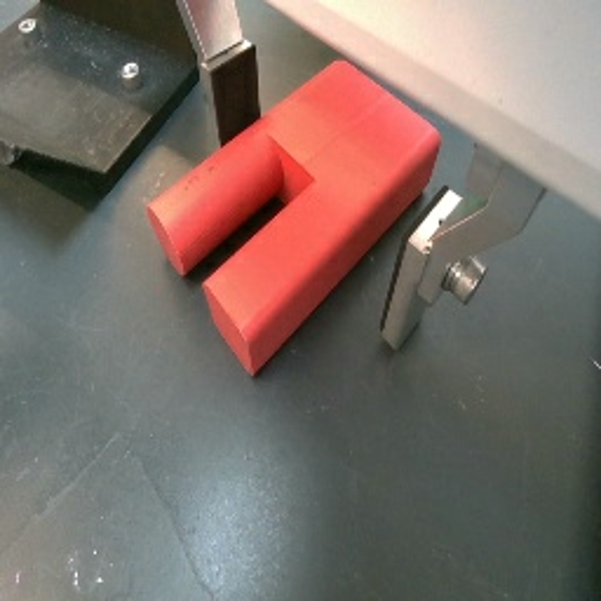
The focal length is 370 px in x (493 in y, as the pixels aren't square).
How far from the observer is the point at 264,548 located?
10.7 centimetres

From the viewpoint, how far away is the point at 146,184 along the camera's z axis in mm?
168

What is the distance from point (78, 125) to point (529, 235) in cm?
20.8

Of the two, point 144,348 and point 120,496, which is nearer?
point 120,496

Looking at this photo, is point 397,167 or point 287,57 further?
point 287,57

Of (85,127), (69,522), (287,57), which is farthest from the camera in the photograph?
(287,57)

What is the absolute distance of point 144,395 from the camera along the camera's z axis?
12.6 centimetres

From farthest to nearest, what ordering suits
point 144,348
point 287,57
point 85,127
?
point 287,57
point 85,127
point 144,348

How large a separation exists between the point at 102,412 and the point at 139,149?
0.098 metres

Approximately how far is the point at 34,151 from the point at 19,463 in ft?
0.267

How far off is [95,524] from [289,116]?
12.8 centimetres

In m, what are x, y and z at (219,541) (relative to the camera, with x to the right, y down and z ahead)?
(-0.022, 0.053, 0.108)

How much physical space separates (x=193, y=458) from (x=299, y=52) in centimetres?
17.5

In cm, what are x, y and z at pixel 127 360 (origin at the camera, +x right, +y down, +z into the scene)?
(-6.0, 1.6, 13.2)

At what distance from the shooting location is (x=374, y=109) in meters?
0.150

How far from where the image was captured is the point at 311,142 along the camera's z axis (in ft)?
0.467

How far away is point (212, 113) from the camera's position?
154mm

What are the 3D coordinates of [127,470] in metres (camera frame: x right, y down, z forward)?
(-0.053, 0.041, 0.116)

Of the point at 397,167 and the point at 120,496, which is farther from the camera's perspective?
the point at 397,167

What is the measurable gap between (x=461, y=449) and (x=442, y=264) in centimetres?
4.6

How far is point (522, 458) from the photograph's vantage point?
0.115m

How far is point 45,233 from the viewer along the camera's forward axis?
0.515 ft

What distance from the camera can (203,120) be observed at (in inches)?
7.31
